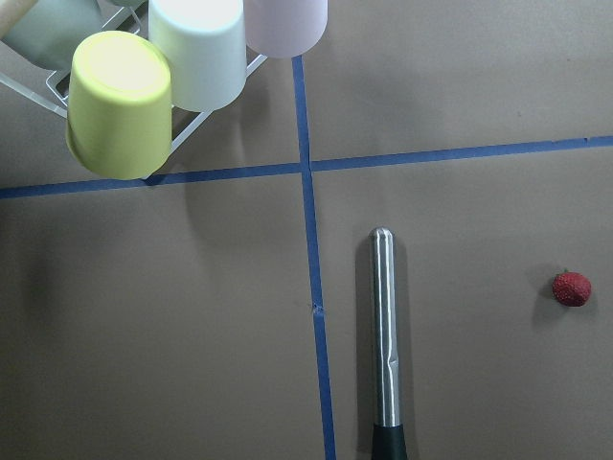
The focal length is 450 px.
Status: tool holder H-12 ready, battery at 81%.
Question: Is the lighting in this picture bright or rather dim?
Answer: Rather dim

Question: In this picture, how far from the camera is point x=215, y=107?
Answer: It's 0.34 m away.

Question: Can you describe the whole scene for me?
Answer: A metal rod with a dark end lies on a flat brownish-grey surface crossed by blue lines, with a small red berry-like object to its right. At the upper left, several pastel cups sit upside down on a white wire rack.

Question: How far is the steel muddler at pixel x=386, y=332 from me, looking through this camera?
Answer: About 0.39 m from the camera.

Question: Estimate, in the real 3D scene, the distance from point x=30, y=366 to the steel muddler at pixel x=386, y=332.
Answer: Roughly 0.33 m.

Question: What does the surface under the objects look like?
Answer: Flat and brownish-grey, with blue lines

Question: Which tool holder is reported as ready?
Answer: H-12

